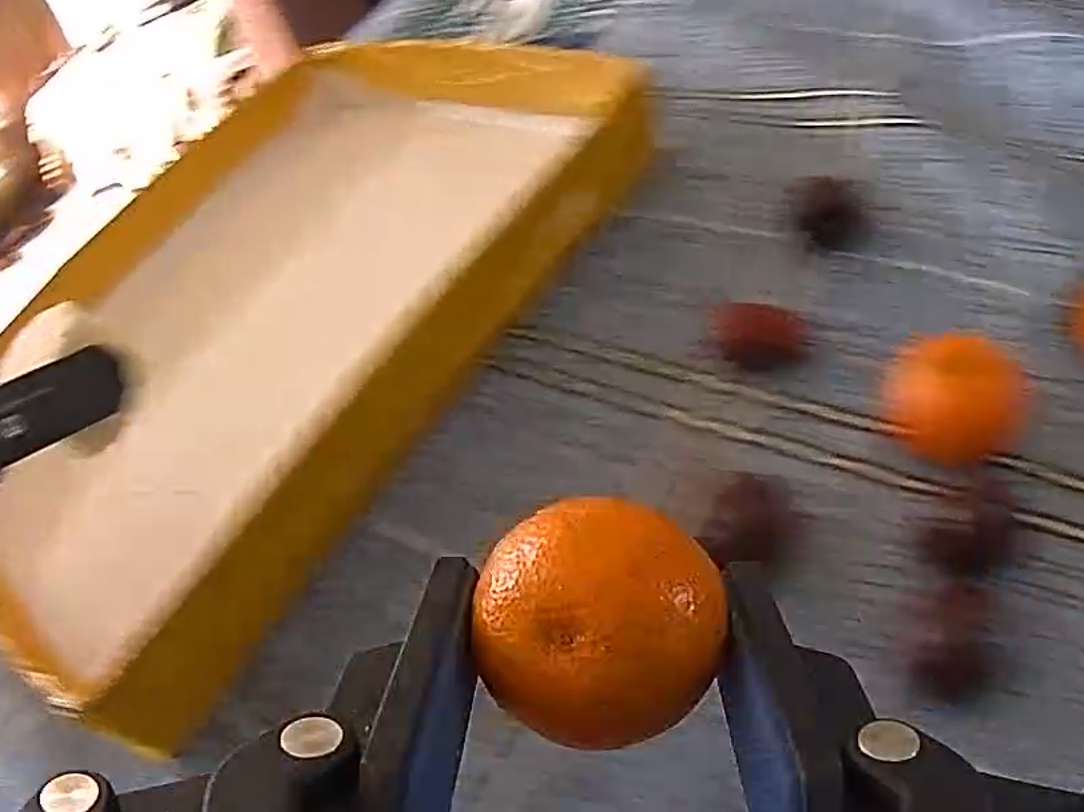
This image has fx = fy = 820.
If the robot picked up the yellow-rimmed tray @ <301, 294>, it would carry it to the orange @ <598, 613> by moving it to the right in the frame.
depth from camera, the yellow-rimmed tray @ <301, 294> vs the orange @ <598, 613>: farther
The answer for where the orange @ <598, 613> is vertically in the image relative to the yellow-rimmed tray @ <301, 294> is down.
